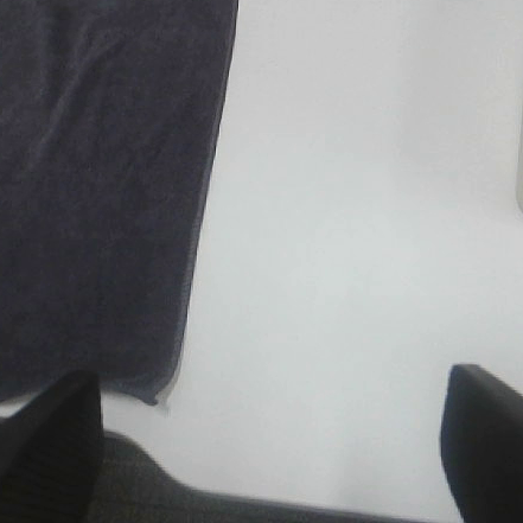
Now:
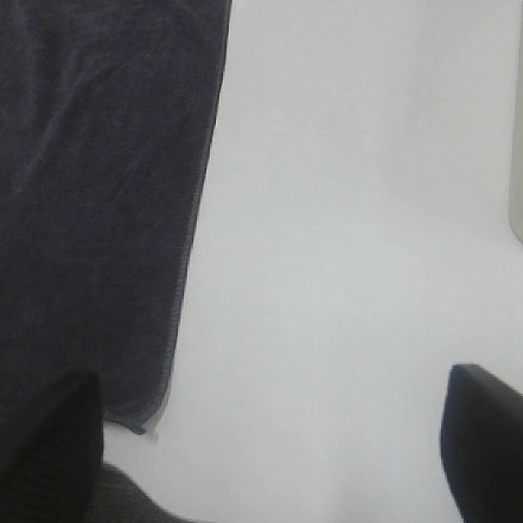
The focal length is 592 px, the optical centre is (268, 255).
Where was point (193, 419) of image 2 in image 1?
[204, 391]
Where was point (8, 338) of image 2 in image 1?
[23, 312]
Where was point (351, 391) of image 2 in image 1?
[358, 366]
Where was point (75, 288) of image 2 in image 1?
[87, 264]
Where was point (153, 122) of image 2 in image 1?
[163, 98]
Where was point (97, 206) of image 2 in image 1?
[109, 183]
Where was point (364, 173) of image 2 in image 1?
[374, 150]
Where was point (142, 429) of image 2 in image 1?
[155, 401]
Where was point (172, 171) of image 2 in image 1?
[182, 147]
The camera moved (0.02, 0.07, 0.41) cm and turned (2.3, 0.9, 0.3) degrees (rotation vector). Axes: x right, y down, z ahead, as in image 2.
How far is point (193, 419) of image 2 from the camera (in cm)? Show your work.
Same point in image 1: (204, 391)
Lens distortion: small
Corrected for the turn = (204, 391) rotated by (-2.3, -0.9, -0.3) degrees = (195, 417)
Parallax in x = 195 - 193 = 2 px, too small to triangulate
Depth by eye ≈ 33.7 cm
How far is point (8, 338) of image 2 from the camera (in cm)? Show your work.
Same point in image 1: (23, 312)
Lens distortion: small
Corrected for the turn = (23, 312) rotated by (-2.3, -0.9, -0.3) degrees = (11, 338)
Parallax in x = 11 - 8 = 3 px, too small to triangulate
Depth by eye ≈ 36.0 cm
